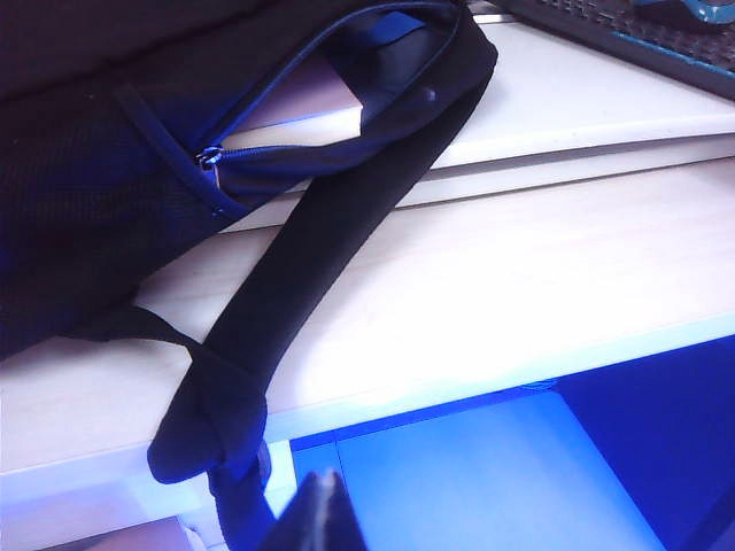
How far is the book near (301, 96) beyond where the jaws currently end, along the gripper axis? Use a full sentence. For the fingertips to be even with the book near (301, 96), the arm must advance 26.8 cm.
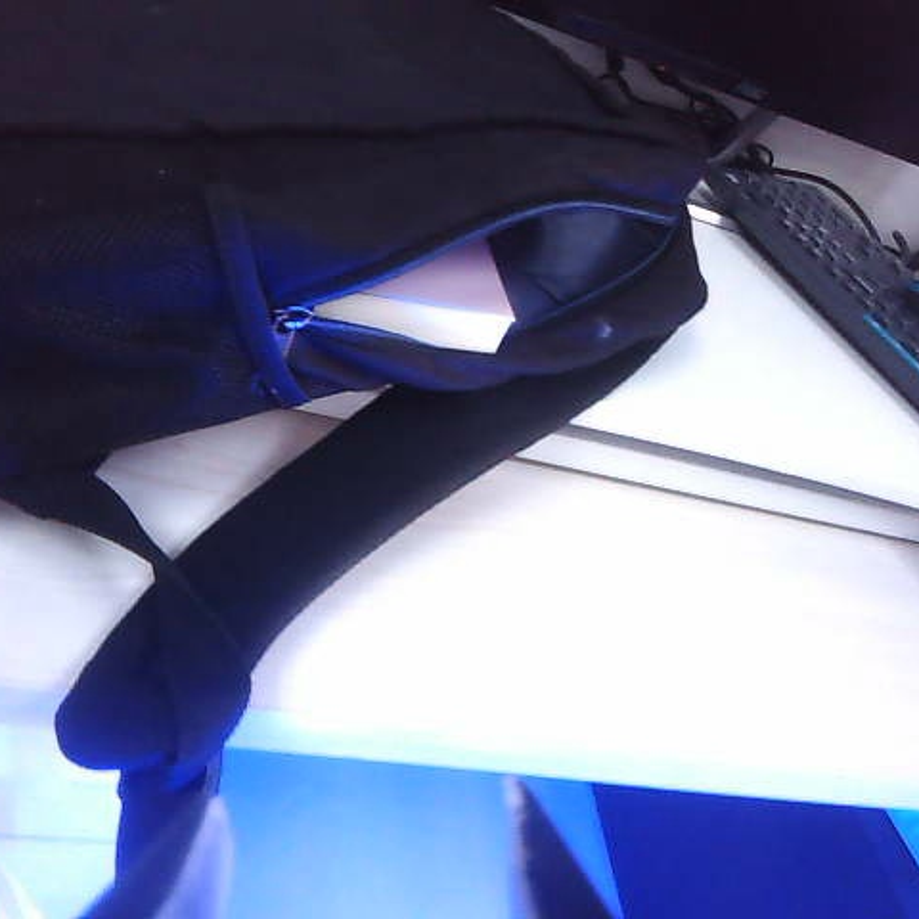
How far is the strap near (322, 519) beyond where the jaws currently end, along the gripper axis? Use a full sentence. For the fingertips to be even with the strap near (322, 519), the arm must advance 22.5 cm.
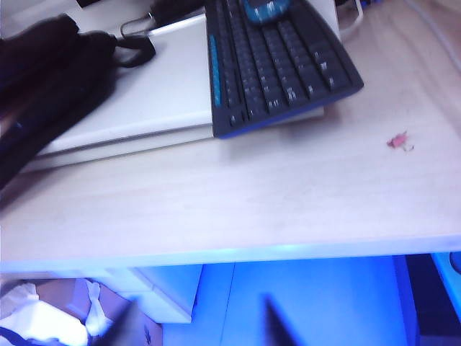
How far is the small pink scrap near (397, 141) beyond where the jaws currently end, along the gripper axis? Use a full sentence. For the fingertips to be even with the small pink scrap near (397, 141), the arm must advance 23.2 cm.
